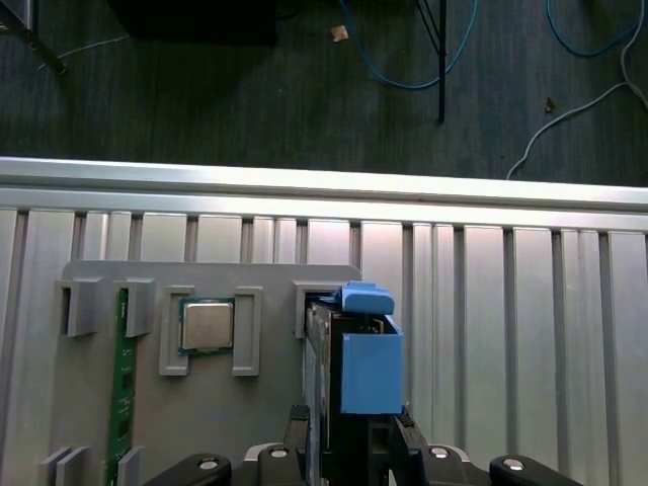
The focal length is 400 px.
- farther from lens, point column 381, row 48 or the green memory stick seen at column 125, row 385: point column 381, row 48
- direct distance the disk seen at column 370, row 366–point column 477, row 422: 21.1 centimetres
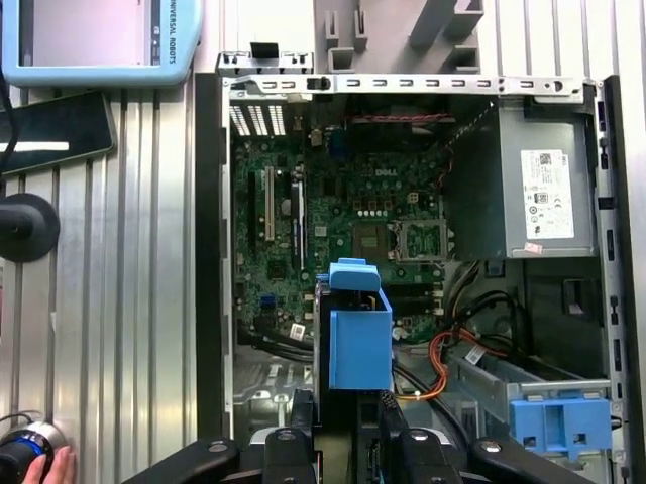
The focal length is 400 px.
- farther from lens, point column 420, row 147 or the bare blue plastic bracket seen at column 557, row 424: point column 420, row 147
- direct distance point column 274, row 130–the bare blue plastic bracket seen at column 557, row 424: 39.4 centimetres
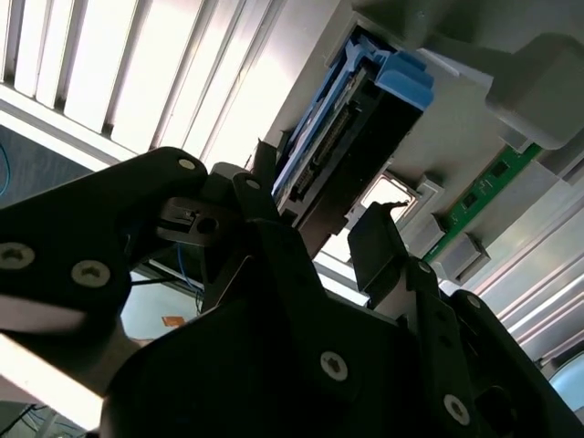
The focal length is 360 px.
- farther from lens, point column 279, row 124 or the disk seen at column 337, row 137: point column 279, row 124
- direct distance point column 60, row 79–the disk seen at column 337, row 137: 26.0 centimetres
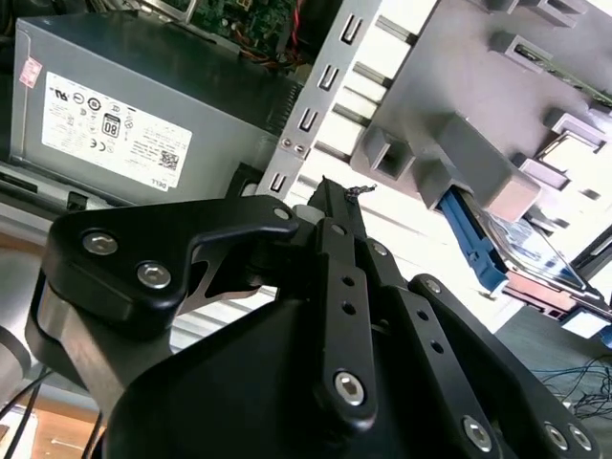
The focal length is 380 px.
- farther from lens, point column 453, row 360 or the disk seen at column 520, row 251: the disk seen at column 520, row 251
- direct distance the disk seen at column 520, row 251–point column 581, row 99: 16.2 centimetres
